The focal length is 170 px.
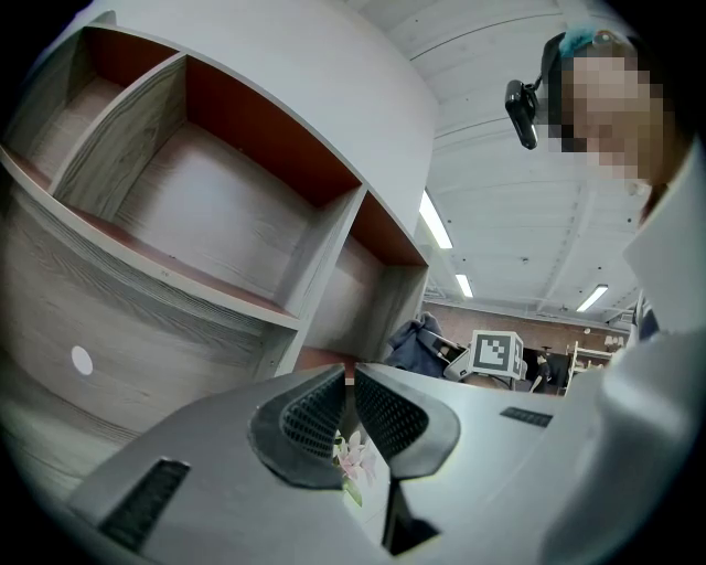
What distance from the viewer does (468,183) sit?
4.989 feet

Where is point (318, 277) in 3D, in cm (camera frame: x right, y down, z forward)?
(-3.7, -0.5, 19.5)

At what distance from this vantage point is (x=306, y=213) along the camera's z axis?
297 millimetres

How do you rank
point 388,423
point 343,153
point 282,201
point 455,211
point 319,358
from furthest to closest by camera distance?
point 455,211 → point 343,153 → point 319,358 → point 282,201 → point 388,423

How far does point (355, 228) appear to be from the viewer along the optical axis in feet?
1.165

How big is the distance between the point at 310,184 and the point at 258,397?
28.5 centimetres

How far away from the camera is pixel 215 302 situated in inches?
4.75

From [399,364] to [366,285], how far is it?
0.705 ft

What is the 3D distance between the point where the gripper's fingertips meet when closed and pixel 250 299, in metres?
0.140

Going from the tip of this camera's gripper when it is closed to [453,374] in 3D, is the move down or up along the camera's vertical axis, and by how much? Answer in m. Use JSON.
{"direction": "down", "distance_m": 0.093}

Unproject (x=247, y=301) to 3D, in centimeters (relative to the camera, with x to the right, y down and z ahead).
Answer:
(-9.8, 1.9, 14.5)

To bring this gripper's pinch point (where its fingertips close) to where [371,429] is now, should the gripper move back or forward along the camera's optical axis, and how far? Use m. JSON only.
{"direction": "back", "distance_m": 0.027}

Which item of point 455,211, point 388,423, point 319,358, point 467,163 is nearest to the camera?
point 388,423

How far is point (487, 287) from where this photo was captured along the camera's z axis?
3438 mm

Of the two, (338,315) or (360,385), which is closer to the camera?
(360,385)

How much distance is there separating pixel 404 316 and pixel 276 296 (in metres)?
0.279

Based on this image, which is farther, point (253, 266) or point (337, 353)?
point (337, 353)

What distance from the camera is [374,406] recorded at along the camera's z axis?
0.082 meters

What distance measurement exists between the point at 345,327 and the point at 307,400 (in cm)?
34.2

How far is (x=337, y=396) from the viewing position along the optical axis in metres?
0.094

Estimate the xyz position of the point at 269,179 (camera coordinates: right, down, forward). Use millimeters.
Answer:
(-138, -178, 245)

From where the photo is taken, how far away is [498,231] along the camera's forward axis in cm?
191.8

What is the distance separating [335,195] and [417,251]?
200 mm

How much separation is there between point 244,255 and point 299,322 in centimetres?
15.4

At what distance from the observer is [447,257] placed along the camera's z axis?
9.993 feet

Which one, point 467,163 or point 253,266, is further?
point 467,163

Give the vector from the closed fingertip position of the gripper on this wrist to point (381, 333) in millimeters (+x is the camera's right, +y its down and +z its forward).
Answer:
(71, 76, 288)
